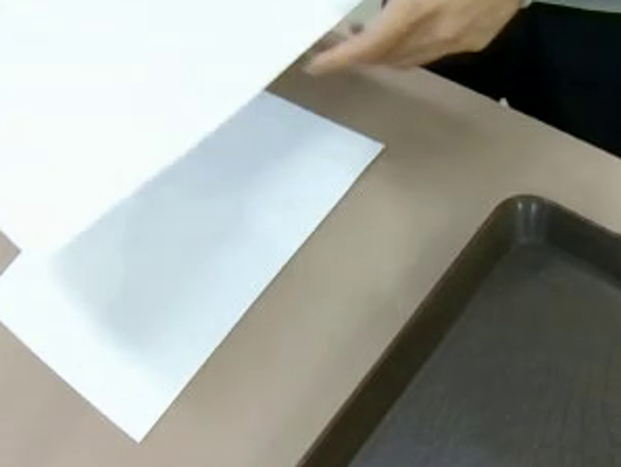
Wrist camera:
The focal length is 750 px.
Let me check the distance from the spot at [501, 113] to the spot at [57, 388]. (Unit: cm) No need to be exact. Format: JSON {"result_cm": 41}
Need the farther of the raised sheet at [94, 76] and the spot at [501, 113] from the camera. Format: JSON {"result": "spot at [501, 113]"}
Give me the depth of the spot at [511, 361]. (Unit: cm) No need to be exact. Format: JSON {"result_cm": 47}
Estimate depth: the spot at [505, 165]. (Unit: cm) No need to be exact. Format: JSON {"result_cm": 57}
